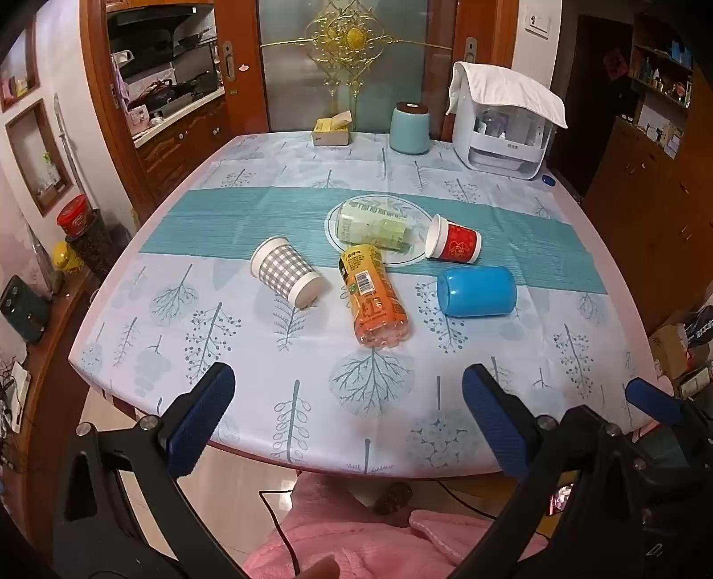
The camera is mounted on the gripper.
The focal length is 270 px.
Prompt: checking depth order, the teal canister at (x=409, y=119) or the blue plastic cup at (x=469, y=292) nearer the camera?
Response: The blue plastic cup

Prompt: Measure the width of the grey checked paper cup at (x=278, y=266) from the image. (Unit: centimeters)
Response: 6.0 cm

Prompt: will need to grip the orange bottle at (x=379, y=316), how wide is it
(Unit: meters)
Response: 0.054 m

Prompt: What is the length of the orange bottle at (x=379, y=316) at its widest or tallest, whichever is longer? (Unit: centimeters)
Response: 13.8 cm

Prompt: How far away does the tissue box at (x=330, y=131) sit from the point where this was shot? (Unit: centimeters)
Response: 71.1 cm

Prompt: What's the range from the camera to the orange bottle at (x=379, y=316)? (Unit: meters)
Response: 0.303 m

